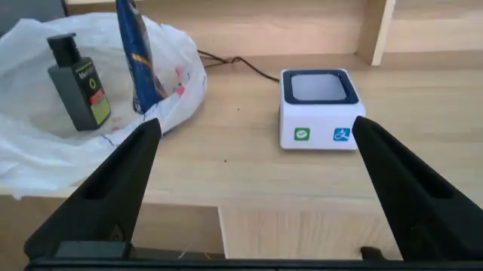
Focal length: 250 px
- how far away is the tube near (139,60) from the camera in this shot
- Somewhere near 31.2 cm.
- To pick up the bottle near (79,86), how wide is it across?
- 6.1 cm wide.
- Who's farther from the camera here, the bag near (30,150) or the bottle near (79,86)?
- The bottle.
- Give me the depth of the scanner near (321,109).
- I'd say 29.1 cm.
